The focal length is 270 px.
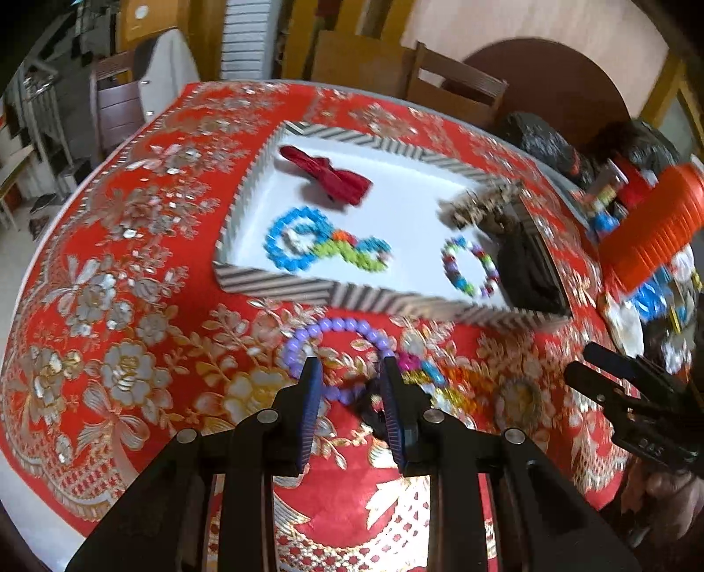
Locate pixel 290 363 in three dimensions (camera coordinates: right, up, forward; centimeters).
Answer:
(-4.1, -4.4, 17.0)

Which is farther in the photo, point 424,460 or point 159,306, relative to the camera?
point 159,306

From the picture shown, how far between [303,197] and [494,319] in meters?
0.211

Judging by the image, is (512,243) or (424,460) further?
(512,243)

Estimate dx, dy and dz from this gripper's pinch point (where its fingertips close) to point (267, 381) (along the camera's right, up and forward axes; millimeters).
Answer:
(-55, -20, 32)

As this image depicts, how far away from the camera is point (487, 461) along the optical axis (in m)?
0.060

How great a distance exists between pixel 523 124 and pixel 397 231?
848mm

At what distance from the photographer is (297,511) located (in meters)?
0.123

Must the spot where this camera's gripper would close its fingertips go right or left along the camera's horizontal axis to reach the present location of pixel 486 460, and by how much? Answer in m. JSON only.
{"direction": "right", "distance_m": 0.038}

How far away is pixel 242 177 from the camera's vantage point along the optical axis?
25.9cm

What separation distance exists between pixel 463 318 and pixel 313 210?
0.529 feet

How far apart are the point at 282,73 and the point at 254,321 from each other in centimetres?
113.6

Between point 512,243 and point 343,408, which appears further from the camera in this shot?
point 512,243

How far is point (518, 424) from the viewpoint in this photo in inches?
7.11

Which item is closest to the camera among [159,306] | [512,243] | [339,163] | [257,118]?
[159,306]

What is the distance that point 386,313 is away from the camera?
0.207 metres

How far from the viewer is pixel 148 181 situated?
231 mm

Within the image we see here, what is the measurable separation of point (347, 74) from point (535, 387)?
3.574 feet

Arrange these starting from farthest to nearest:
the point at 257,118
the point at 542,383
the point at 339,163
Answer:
the point at 257,118 → the point at 339,163 → the point at 542,383

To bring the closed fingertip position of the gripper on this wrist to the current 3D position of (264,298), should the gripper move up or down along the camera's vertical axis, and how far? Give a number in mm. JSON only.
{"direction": "up", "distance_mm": 33}

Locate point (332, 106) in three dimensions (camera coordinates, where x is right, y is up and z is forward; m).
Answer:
(-0.038, 0.352, 0.414)

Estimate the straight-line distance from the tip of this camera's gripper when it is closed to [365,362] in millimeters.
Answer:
56

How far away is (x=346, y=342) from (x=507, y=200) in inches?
11.11

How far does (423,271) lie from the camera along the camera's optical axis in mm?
238

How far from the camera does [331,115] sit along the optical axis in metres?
0.388

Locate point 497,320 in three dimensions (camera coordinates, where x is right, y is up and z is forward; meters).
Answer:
(0.124, -0.021, 0.208)

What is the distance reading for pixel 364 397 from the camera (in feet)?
0.529
